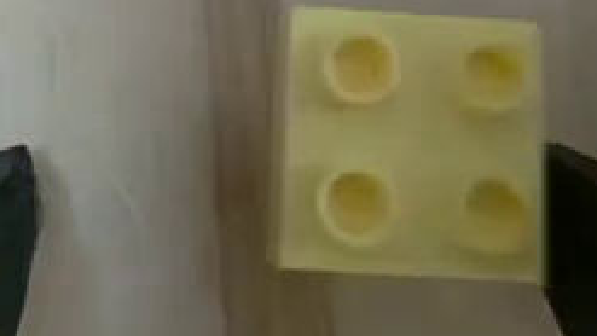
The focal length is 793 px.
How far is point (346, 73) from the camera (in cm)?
9.4
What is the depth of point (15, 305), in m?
0.10
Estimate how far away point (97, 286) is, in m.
0.11
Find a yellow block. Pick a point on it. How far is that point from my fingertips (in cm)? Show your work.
Where the fingertips would meet: pixel (300, 197), depth ≈ 10.9 cm
Yellow block: pixel (407, 141), depth ≈ 9.2 cm
Forward = object depth - fingertip depth = 9.2 - 10.9 = -1.7 cm
Right of the fingertips ≈ 1.1 cm
Down from the fingertips ≈ -0.9 cm
Distance = sqrt(forward^2 + right^2 + down^2) = sqrt((-1.7)^2 + 1.1^2 + (-0.9)^2) = 2.2 cm
